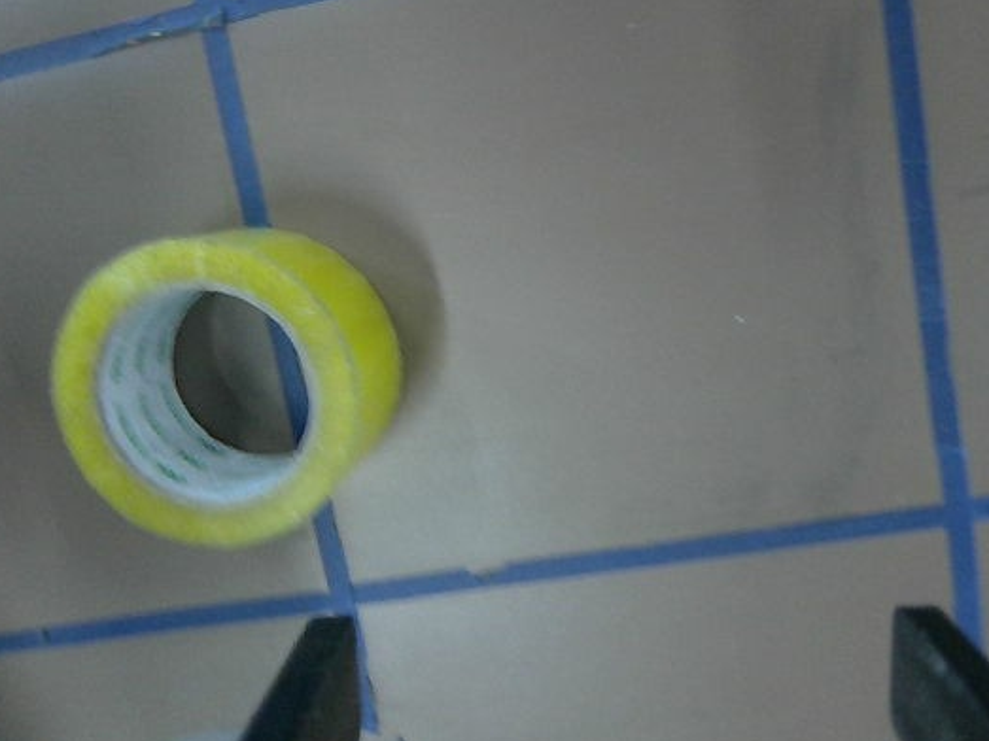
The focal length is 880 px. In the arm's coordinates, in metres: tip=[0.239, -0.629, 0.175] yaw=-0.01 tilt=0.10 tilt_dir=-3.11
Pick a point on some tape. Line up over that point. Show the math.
Tape: pixel (191, 488)
Spot straight below the gripper: (637, 417)
Error right in the picture: about -0.160 m
Error up in the picture: about -0.017 m
Picture right, in the arm's axes = (cos(yaw), sin(yaw)) = (cos(-0.01), sin(-0.01)) = (1.000, -0.010)
Picture up, in the arm's axes = (-sin(yaw), cos(yaw)) = (0.010, 1.000)
Move = error right * picture right + error up * picture up = -0.160 * (1.000, -0.010) + (-0.017) * (0.010, 1.000) = (-0.160, -0.015) m
New position = tip + move = (0.239, -0.629) + (-0.160, -0.015) = (0.079, -0.644) m
Length of the move = sqrt((-0.160)^2 + (-0.015)^2) = 0.161 m
Lined up before moving (within 0.02 m)? 0.161 >= 0.02, so no
